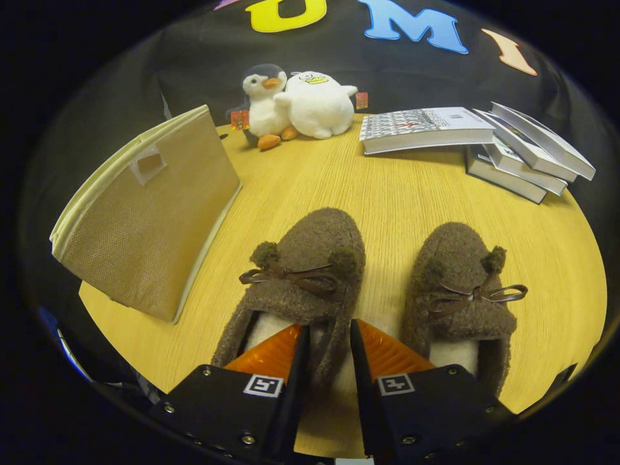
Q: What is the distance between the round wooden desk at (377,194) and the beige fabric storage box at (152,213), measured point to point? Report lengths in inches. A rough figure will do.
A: 11 inches
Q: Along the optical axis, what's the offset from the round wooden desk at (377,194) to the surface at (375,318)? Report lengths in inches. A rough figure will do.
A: -4 inches
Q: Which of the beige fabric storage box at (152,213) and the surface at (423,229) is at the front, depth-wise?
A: The beige fabric storage box at (152,213)
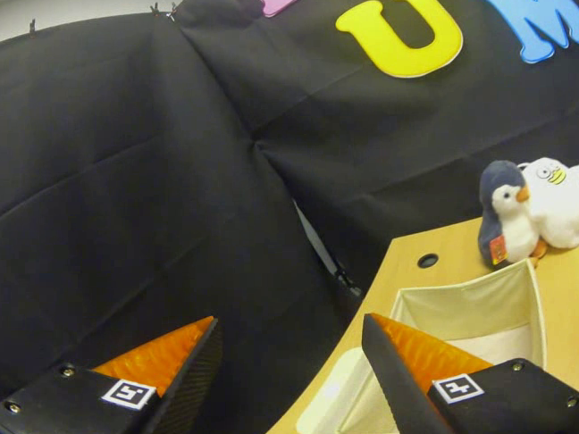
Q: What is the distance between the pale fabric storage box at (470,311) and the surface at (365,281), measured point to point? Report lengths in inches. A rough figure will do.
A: 31 inches
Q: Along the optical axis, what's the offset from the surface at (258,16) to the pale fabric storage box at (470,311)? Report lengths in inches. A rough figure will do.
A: -17 inches
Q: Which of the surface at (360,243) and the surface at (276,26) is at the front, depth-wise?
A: The surface at (276,26)
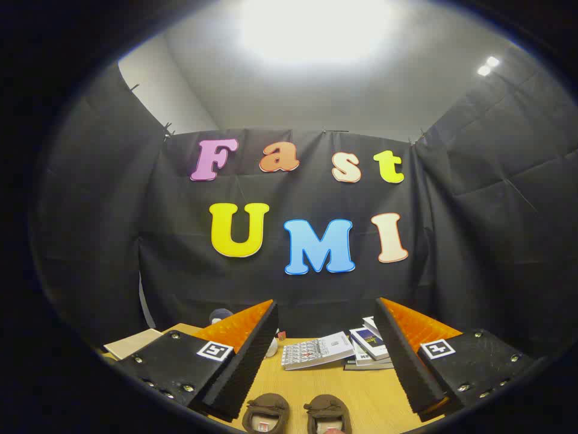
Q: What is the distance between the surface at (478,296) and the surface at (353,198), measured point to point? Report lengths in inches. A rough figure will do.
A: 34 inches
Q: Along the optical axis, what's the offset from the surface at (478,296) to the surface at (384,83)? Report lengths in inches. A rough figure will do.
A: 44 inches
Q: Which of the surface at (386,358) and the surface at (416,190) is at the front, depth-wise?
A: The surface at (386,358)
